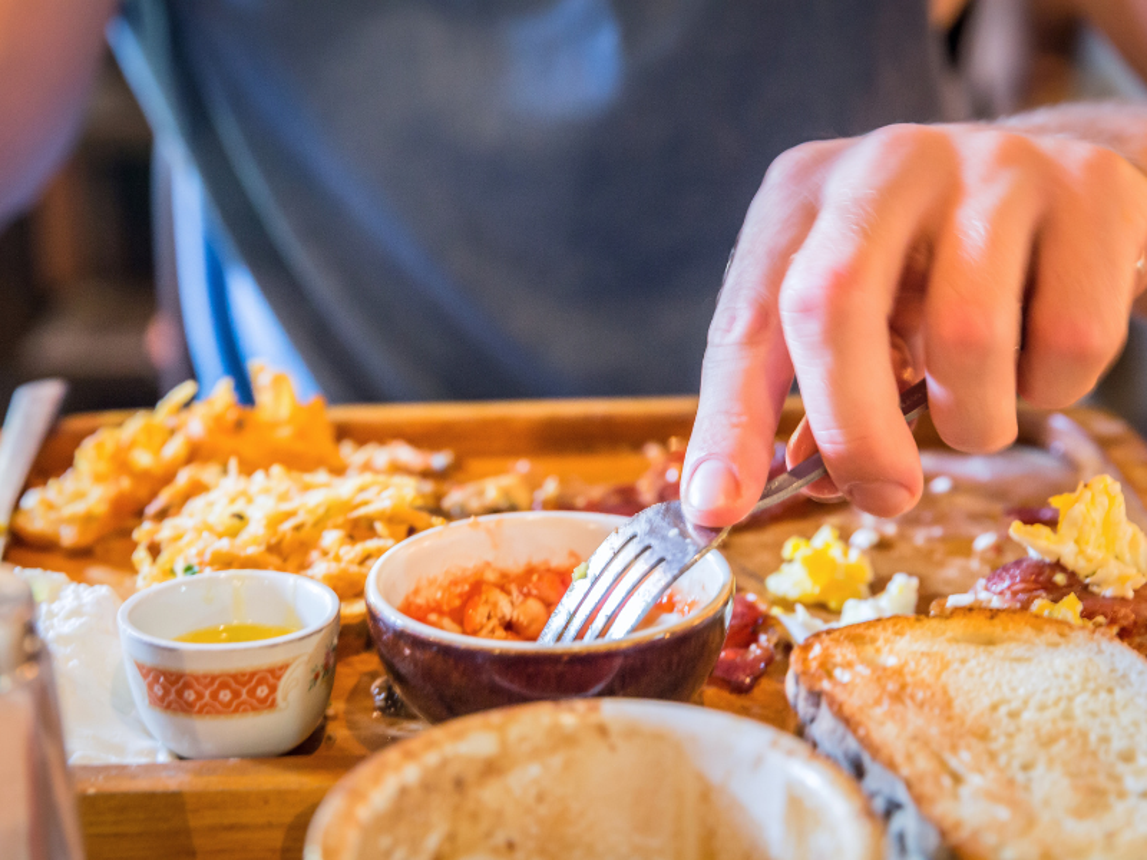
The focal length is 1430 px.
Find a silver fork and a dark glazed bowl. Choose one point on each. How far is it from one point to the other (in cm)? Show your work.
Silver fork: at (664, 555), depth ≈ 36.9 cm
Dark glazed bowl: at (535, 665), depth ≈ 34.5 cm
Gap across the image ≈ 4.1 cm
Depth gap = 36.9 - 34.5 = 2.4 cm
Straight-line distance = sqrt(gap across the image^2 + depth gap^2) = sqrt(4.1^2 + 2.4^2) = 4.8 cm
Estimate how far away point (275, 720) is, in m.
0.365
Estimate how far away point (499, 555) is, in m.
0.421
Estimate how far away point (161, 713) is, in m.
0.364
